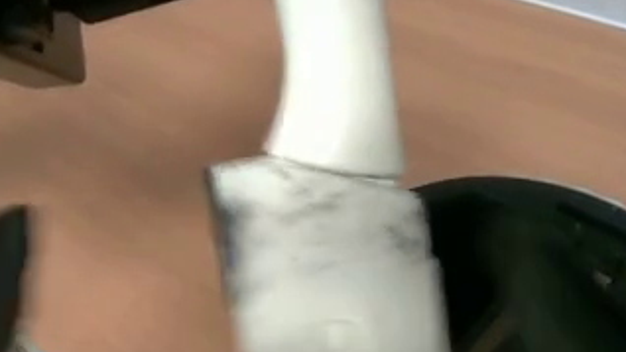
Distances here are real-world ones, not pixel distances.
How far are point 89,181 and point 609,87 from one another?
19.44 inches

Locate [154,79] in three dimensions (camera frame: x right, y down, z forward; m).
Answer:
(-0.185, -0.111, 0.731)

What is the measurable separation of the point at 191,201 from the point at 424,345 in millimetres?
420

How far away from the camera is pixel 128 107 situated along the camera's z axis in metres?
0.698

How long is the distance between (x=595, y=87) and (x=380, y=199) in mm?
515

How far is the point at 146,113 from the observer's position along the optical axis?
0.684m

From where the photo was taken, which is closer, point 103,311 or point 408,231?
point 408,231

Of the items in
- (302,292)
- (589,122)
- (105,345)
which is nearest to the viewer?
(302,292)

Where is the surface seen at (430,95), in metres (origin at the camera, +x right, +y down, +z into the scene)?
(0.108, -0.076, 0.646)

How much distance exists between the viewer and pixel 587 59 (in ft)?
2.177

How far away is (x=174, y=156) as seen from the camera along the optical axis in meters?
0.625

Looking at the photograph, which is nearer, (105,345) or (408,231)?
(408,231)

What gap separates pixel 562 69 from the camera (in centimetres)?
65.8

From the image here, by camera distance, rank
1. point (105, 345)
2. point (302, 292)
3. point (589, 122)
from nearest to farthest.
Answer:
point (302, 292) < point (105, 345) < point (589, 122)

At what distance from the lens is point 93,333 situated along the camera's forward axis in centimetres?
47.7

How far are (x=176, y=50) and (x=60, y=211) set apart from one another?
274 mm

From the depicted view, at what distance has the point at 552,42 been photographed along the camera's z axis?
0.681 meters

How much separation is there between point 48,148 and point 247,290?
1.835ft

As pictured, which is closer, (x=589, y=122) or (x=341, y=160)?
(x=341, y=160)

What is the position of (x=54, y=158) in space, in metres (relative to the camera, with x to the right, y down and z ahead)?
(-0.275, -0.020, 0.647)

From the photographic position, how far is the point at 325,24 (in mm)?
176

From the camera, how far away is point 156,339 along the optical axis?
0.468m

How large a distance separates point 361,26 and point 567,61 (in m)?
0.541
